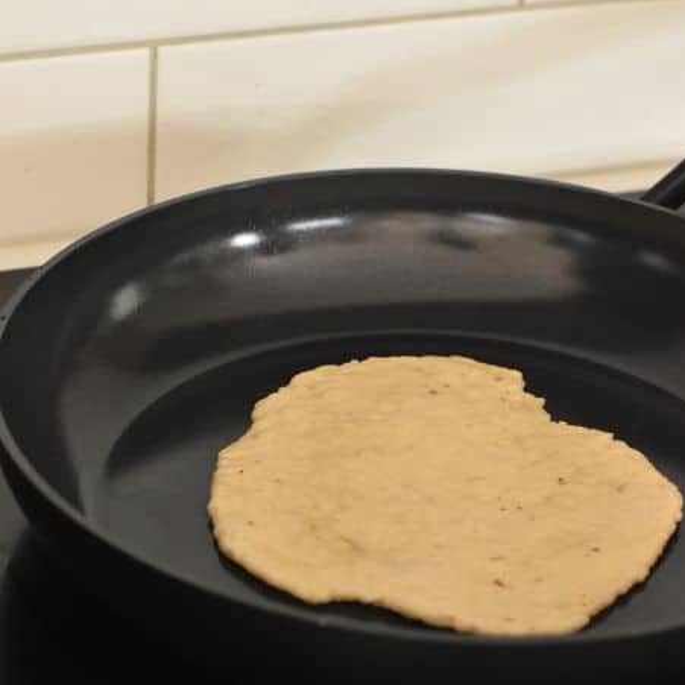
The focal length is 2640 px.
The depth of the flatbread dough at (441, 498) is 0.891 m.
The camera is separated from the spot at pixel (672, 509) by 0.890 m.
From the lens, the spot at pixel (298, 328) is about 0.992 m away.
In the real scene, the spot at pixel (672, 509) and the flatbread dough at (441, 498) are separated by 0.078 m, point to point.
Seen from the camera, the spot at pixel (293, 327) lies at a depth of 0.992 m.
The spot at pixel (655, 228) appears at a camera distance of 1.010 m.
